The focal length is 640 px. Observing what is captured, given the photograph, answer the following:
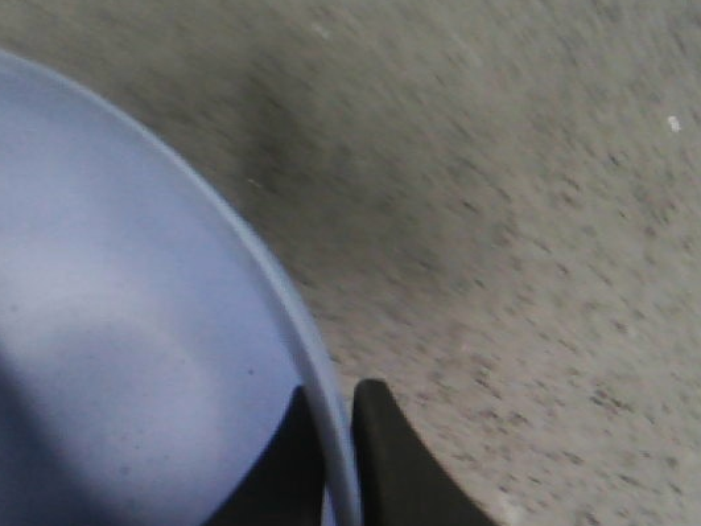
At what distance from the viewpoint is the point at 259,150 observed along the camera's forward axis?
0.25 metres

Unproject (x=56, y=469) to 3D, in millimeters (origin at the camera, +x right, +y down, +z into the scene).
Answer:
(-71, 50, 157)

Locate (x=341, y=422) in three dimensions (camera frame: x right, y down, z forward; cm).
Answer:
(-0.1, 2.5, 10.3)

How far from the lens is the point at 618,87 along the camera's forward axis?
230 millimetres

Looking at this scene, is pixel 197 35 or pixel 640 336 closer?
pixel 640 336

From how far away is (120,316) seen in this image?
0.500 ft

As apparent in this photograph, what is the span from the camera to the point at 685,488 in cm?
20.6

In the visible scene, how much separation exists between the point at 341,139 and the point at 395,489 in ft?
0.60

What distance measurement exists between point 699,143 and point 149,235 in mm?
184

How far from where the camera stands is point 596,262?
0.22 metres

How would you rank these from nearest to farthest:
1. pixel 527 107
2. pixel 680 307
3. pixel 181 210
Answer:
pixel 181 210
pixel 680 307
pixel 527 107

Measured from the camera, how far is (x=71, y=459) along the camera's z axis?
15.7 cm

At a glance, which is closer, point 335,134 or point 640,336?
point 640,336

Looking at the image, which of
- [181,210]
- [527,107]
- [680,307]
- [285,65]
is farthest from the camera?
[285,65]

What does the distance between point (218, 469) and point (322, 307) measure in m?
0.09

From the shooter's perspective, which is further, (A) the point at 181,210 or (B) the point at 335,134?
(B) the point at 335,134

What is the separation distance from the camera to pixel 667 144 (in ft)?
0.73

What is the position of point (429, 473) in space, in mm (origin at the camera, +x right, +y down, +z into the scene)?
(10, 27, 84)

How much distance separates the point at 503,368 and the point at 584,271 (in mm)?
43

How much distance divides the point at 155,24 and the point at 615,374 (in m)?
0.23

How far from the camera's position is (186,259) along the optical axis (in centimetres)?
14.4

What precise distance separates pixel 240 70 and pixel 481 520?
22.3 cm

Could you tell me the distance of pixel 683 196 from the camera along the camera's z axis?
220mm
